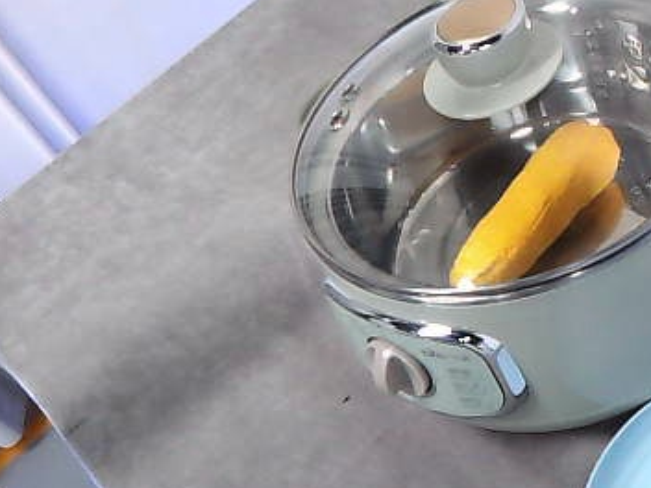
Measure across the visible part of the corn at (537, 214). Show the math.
Actual span ≈ 4.1 cm
Endpoints: (508, 185), (560, 236)
Span in the image = √((560 - 508)² + (236 - 185)²) = 73 px
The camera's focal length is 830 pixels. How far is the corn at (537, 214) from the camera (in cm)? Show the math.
Depth = focal length × actual span / span in the image = 830 × 4.1 / 73 = 46.6 cm
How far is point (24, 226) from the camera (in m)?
0.765
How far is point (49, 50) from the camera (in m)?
1.343
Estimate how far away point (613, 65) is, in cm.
46.9
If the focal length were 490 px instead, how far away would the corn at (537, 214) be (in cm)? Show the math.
Depth = focal length × actual span / span in the image = 490 × 4.1 / 73 = 27.5 cm
